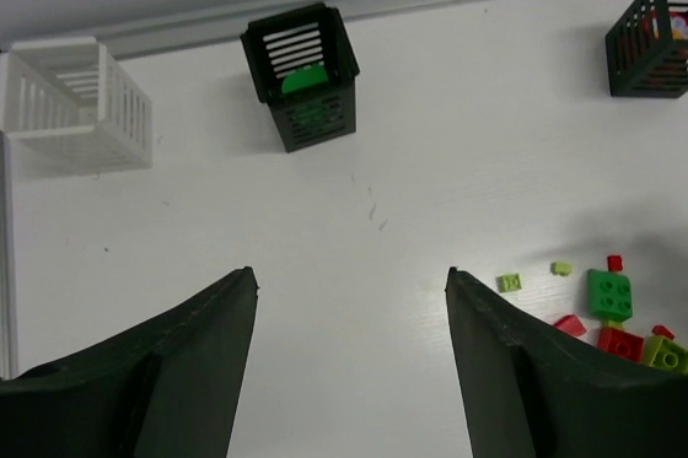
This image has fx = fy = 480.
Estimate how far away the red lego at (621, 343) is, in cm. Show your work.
Actual span ≈ 3.8 cm
Opposite edges: (600, 335), (641, 351)
Span in pixels = √((641 − 600)² + (351 − 335)²) = 44 px
Depth = focal length × actual span ÷ span in pixels = 480 × 3.8 ÷ 44 = 41.5 cm
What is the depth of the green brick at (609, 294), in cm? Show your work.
Actual span ≈ 4.3 cm
Opposite edges: (609, 273), (609, 319)
Span in pixels = 319 − 273 = 46 px
Depth = focal length × actual span ÷ span in pixels = 480 × 4.3 ÷ 46 = 44.9 cm
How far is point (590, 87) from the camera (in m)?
0.51
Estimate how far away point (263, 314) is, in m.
0.45
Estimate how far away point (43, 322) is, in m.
0.45
